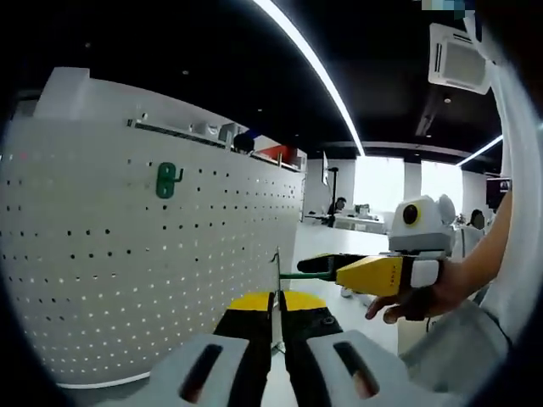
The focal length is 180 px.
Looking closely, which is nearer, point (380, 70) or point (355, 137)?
point (380, 70)

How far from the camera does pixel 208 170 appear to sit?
9.65 inches

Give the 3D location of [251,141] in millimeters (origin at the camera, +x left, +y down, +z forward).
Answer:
(192, -571, 1479)

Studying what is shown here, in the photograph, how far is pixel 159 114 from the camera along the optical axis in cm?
200.5

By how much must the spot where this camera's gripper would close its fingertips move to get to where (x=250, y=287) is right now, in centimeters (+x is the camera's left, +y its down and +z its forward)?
(4.7, 12.4, 23.3)

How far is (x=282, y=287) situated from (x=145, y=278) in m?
0.394

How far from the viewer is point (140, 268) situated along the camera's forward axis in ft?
0.546

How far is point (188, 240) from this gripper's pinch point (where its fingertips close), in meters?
0.156

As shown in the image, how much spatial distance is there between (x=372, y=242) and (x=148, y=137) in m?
1.551

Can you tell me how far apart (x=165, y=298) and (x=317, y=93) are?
3311mm

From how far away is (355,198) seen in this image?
5.095 m

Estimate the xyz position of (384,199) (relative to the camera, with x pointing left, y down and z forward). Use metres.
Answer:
(-3.338, -0.220, 4.657)

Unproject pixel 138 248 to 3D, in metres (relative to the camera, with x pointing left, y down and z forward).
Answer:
(0.161, 0.049, 0.166)

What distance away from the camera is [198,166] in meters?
0.231

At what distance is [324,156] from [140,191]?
2.139 m

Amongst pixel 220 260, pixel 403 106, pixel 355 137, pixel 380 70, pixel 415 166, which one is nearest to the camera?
pixel 220 260

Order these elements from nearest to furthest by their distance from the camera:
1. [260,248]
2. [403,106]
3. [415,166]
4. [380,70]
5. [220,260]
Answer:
[220,260]
[260,248]
[380,70]
[403,106]
[415,166]

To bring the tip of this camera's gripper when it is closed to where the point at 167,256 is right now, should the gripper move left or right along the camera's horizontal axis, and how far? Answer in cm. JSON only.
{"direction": "left", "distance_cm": 13.7}

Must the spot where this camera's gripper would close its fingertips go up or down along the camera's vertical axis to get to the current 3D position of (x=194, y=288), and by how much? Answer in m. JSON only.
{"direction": "down", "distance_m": 0.076}

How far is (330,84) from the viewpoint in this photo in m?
1.902

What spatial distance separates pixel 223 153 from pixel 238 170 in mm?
44

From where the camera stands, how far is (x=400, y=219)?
6.88 inches

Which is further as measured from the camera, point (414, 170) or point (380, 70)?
point (414, 170)

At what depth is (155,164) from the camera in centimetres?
17.6

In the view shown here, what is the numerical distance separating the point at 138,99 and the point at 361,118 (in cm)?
415.3

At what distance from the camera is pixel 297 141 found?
461.5cm

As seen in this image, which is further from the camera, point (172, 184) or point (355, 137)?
point (355, 137)
